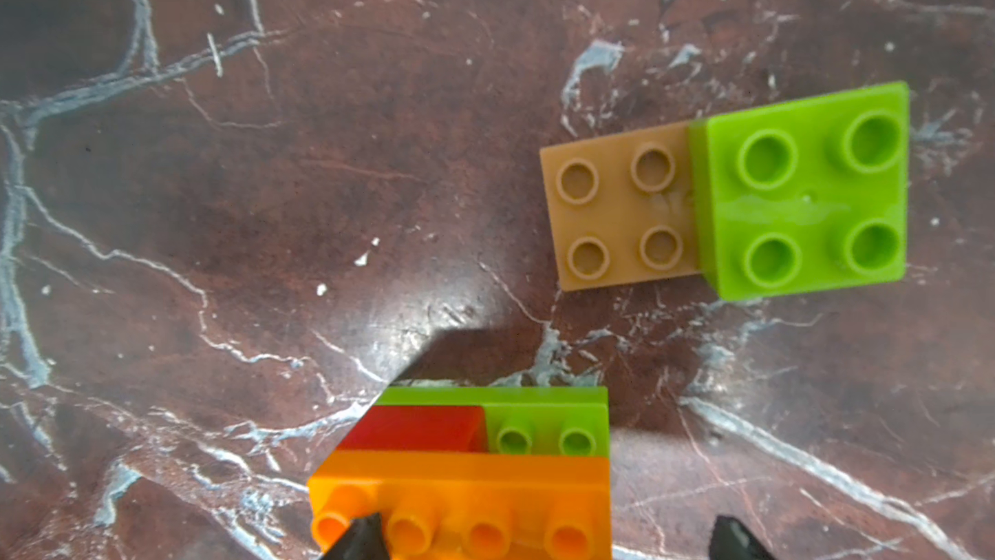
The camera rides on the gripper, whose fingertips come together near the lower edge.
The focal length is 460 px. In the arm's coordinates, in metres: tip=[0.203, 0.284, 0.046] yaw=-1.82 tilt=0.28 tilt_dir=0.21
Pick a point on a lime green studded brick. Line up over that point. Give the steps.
Lime green studded brick: at (543, 434)
Spot straight below the gripper: (545, 540)
Offset right in the picture ≈ -0.004 m
Offset up in the picture ≈ 0.007 m
Picture right, in the arm's axes = (cos(yaw), sin(yaw)) = (cos(-1.82), sin(-1.82)) = (-0.247, -0.969)
Picture up, in the arm's axes = (-sin(yaw), cos(yaw)) = (0.969, -0.247)
Move = offset right × picture right + offset up × picture up = -0.004 × (-0.247, -0.969) + 0.007 × (0.969, -0.247) = (0.008, 0.002) m
New position = tip + move = (0.203, 0.284) + (0.008, 0.002) = (0.211, 0.286) m
Distance to move = √(0.008² + 0.002²) = 0.008 m
Lined up to begin with (within 0.02 m)? 0.008 < 0.02, so yes
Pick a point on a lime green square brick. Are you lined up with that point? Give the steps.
Lime green square brick: at (809, 191)
Spot straight below the gripper: (545, 540)
Offset right in the picture ≈ 0.045 m
Offset up in the picture ≈ 0.065 m
Picture right, in the arm's axes = (cos(yaw), sin(yaw)) = (cos(-1.82), sin(-1.82)) = (-0.247, -0.969)
Picture up, in the arm's axes = (-sin(yaw), cos(yaw)) = (0.969, -0.247)
Move = offset right × picture right + offset up × picture up = 0.045 × (-0.247, -0.969) + 0.065 × (0.969, -0.247) = (0.052, -0.060) m
New position = tip + move = (0.203, 0.284) + (0.052, -0.060) = (0.255, 0.224) m
Distance to move = √(0.052² + (-0.060)²) = 0.079 m
Lined up (within 0.02 m)? 0.079 ≥ 0.02, so no
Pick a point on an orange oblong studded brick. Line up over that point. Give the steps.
Orange oblong studded brick: at (466, 514)
Spot straight below the gripper: (545, 540)
Offset right in the picture ≈ -0.016 m
Offset up in the picture ≈ 0.005 m
Picture right, in the arm's axes = (cos(yaw), sin(yaw)) = (cos(-1.82), sin(-1.82)) = (-0.247, -0.969)
Picture up, in the arm's axes = (-sin(yaw), cos(yaw)) = (0.969, -0.247)
Move = offset right × picture right + offset up × picture up = -0.016 × (-0.247, -0.969) + 0.005 × (0.969, -0.247) = (0.009, 0.014) m
New position = tip + move = (0.203, 0.284) + (0.009, 0.014) = (0.212, 0.298) m
Distance to move = √(0.009² + 0.014²) = 0.017 m
Lined up to begin with (within 0.02 m)? 0.017 < 0.02, so yes
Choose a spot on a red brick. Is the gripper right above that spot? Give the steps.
Red brick: at (424, 428)
Spot straight below the gripper: (545, 540)
Offset right in the picture ≈ -0.032 m
Offset up in the picture ≈ 0.012 m
Picture right, in the arm's axes = (cos(yaw), sin(yaw)) = (cos(-1.82), sin(-1.82)) = (-0.247, -0.969)
Picture up, in the arm's axes = (-sin(yaw), cos(yaw)) = (0.969, -0.247)
Move = offset right × picture right + offset up × picture up = -0.032 × (-0.247, -0.969) + 0.012 × (0.969, -0.247) = (0.020, 0.028) m
New position = tip + move = (0.203, 0.284) + (0.020, 0.028) = (0.223, 0.312) m
Distance to move = √(0.020² + 0.028²) = 0.034 m
Lined up (within 0.02 m)? 0.034 ≥ 0.02, so no
